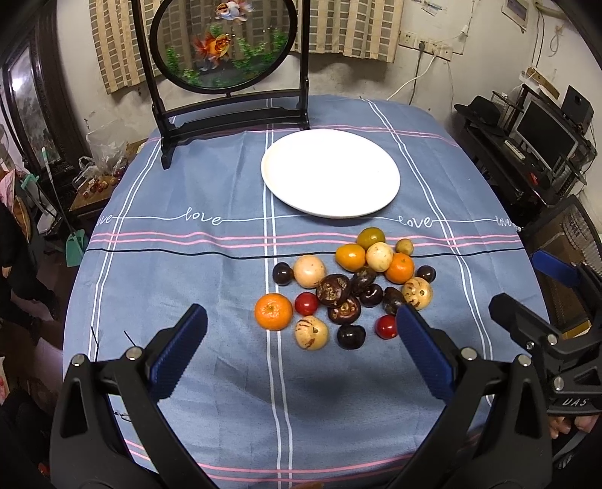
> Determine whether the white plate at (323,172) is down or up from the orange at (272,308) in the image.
up
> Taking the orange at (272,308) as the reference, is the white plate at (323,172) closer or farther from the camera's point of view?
farther
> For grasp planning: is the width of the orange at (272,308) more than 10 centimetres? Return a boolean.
false
